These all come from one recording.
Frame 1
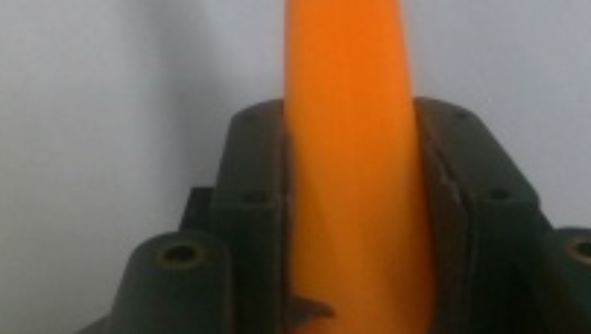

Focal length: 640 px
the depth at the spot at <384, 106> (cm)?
9.1 centimetres

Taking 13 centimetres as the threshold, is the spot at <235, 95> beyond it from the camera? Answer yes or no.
yes

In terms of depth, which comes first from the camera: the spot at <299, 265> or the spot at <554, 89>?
the spot at <299, 265>

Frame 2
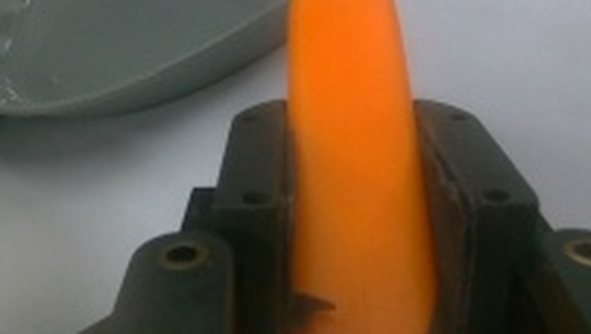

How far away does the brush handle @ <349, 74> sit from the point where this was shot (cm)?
9.0 centimetres

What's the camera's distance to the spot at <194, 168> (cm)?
23.0 centimetres

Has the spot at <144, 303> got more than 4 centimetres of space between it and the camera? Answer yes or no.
yes

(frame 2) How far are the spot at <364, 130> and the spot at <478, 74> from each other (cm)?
14.1 centimetres

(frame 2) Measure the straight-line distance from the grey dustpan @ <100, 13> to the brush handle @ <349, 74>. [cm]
23.9 centimetres

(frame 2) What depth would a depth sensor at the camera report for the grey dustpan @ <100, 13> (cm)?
29.8 centimetres

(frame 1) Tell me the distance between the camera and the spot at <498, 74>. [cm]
20.4 centimetres

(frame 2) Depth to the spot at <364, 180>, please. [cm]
8.9 centimetres

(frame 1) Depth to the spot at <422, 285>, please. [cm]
8.5 centimetres

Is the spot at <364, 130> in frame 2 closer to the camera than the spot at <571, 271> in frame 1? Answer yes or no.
no

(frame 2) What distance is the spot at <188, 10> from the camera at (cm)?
28.0 centimetres

